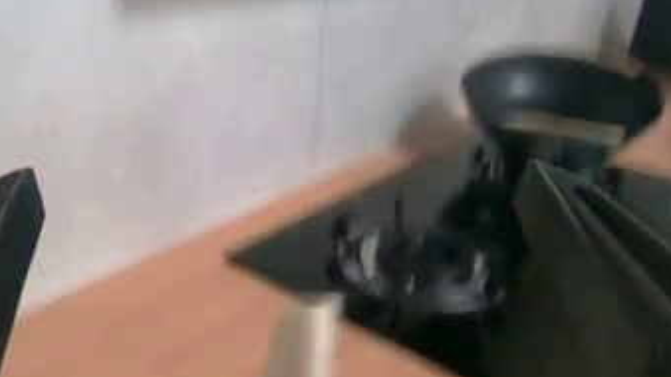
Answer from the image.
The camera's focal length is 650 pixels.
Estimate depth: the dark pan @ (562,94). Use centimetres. around 111.6 cm
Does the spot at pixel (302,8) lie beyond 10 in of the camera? yep
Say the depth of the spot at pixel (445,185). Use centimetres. around 99.8 cm
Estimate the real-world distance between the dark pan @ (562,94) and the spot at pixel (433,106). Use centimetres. around 21.4 cm
